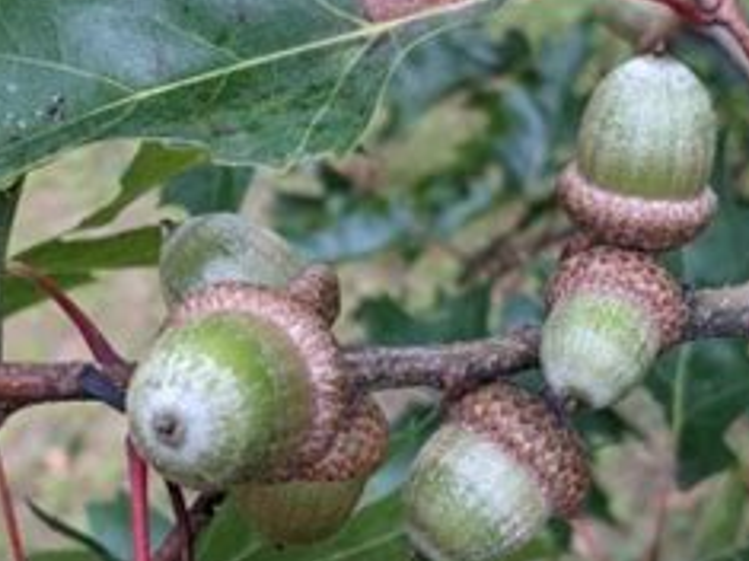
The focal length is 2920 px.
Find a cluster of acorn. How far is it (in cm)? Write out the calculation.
Location: (492, 438)
Edges: (160, 470), (709, 221)
Size in pixels = √((709 − 160)² + (470 − 221)²) = 603 px
Real size ≈ 5.4 cm
Depth = focal length × real size / size in pixels = 2920 × 5.4 / 603 = 26.1 cm
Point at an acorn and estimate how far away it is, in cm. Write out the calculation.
Location: (237, 387)
Edges: (135, 441), (329, 336)
Size in pixels = √((329 − 135)² + (441 − 336)²) = 221 px
Real size ≈ 1.9 cm
Depth = focal length × real size / size in pixels = 2920 × 1.9 / 221 = 25.1 cm
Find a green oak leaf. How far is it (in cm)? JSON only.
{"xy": [157, 30], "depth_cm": 26.5}
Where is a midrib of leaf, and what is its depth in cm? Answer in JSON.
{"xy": [227, 71], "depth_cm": 26.5}
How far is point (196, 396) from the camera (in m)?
0.245
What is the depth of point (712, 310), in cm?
26.8
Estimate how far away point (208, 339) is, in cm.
24.8
